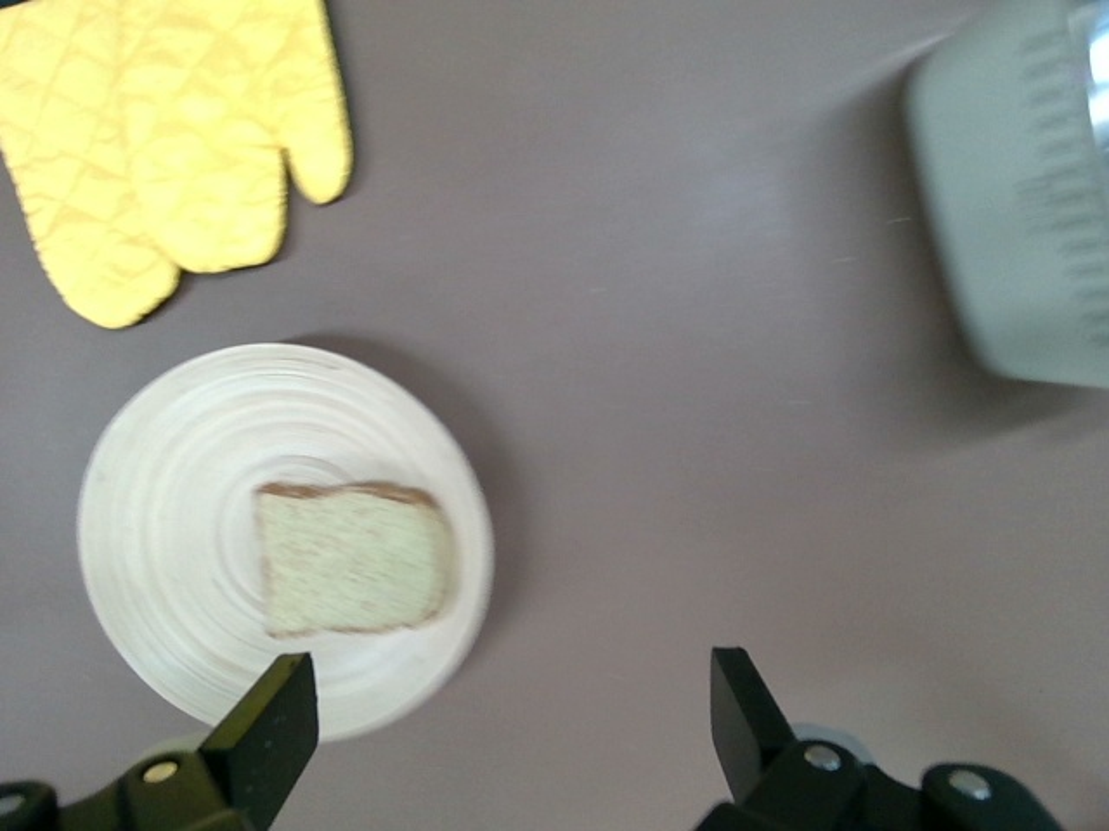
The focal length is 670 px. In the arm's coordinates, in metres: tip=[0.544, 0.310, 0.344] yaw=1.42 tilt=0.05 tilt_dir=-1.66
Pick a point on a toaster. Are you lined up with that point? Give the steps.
Toaster: pixel (1023, 208)
Going straight down, the gripper lands at: (565, 441)
Offset right in the image ≈ 0.273 m
Offset up in the image ≈ 0.151 m
Image right, in the arm's axes = (cos(yaw), sin(yaw)) = (cos(1.42), sin(1.42)) = (0.150, 0.989)
Image up, in the arm's axes = (-sin(yaw), cos(yaw)) = (-0.989, 0.150)
Move = offset right × image right + offset up × image up = 0.273 × (0.150, 0.989) + 0.151 × (-0.989, 0.150) = (-0.108, 0.293) m
Target = tip + move = (0.544, 0.310) + (-0.108, 0.293) = (0.436, 0.603) m
Distance to move = √((-0.108)² + 0.293²) = 0.312 m
Lined up (within 0.02 m)? 0.312 ≥ 0.02, so no
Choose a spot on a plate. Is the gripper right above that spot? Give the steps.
Plate: pixel (175, 520)
Going straight down, the gripper lands at: (565, 441)
Offset right in the image ≈ -0.297 m
Offset up in the image ≈ -0.055 m
Image right, in the arm's axes = (cos(yaw), sin(yaw)) = (cos(1.42), sin(1.42)) = (0.150, 0.989)
Image up, in the arm's axes = (-sin(yaw), cos(yaw)) = (-0.989, 0.150)
Move = offset right × image right + offset up × image up = -0.297 × (0.150, 0.989) + (-0.055) × (-0.989, 0.150) = (0.010, -0.302) m
Target = tip + move = (0.544, 0.310) + (0.010, -0.302) = (0.554, 0.008) m
Distance to move = √(0.010² + (-0.302)²) = 0.302 m
Lined up (within 0.02 m)? 0.302 ≥ 0.02, so no
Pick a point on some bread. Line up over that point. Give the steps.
Bread: pixel (356, 558)
Going straight down, the gripper lands at: (565, 441)
Offset right in the image ≈ -0.154 m
Offset up in the image ≈ -0.080 m
Image right, in the arm's axes = (cos(yaw), sin(yaw)) = (cos(1.42), sin(1.42)) = (0.150, 0.989)
Image up, in the arm's axes = (-sin(yaw), cos(yaw)) = (-0.989, 0.150)
Move = offset right × image right + offset up × image up = -0.154 × (0.150, 0.989) + (-0.080) × (-0.989, 0.150) = (0.056, -0.164) m
Target = tip + move = (0.544, 0.310) + (0.056, -0.164) = (0.600, 0.146) m
Distance to move = √(0.056² + (-0.164)²) = 0.173 m
Lined up before moving (within 0.02 m)? 0.173 ≥ 0.02, so no
